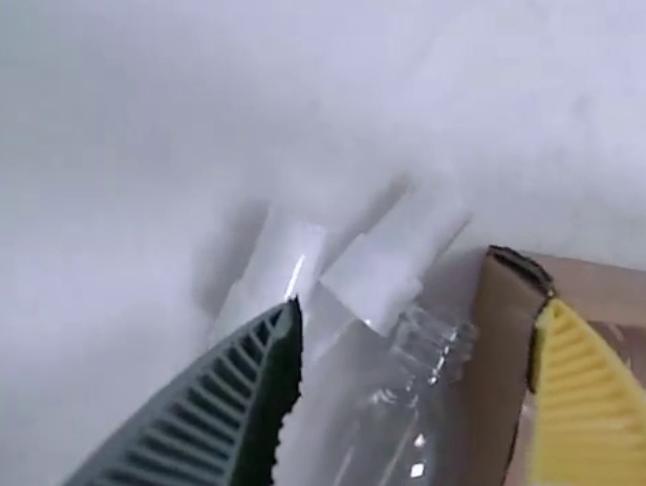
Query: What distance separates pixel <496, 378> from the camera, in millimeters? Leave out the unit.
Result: 139
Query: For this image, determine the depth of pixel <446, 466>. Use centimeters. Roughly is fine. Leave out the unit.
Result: 17
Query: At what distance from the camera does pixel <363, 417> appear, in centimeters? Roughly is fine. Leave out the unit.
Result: 18
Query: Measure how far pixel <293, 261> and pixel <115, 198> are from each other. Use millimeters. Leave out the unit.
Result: 50
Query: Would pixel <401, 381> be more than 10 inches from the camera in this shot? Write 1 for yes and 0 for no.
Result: 0
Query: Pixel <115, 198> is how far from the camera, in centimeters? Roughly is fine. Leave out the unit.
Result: 16
